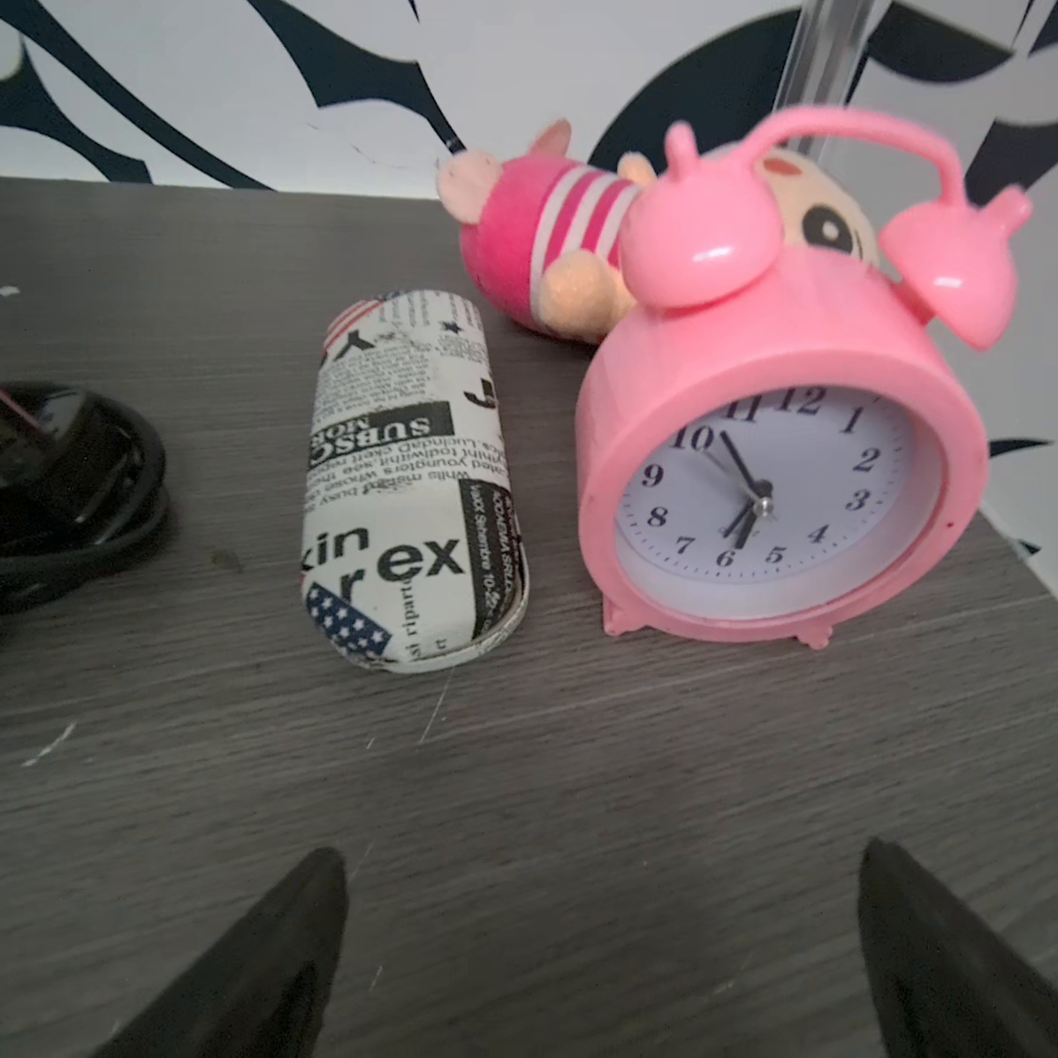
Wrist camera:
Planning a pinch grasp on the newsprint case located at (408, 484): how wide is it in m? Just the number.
0.057
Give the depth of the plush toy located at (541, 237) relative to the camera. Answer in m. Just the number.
0.235
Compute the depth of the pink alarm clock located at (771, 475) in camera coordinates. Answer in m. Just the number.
0.155
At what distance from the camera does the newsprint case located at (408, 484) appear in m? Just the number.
0.165
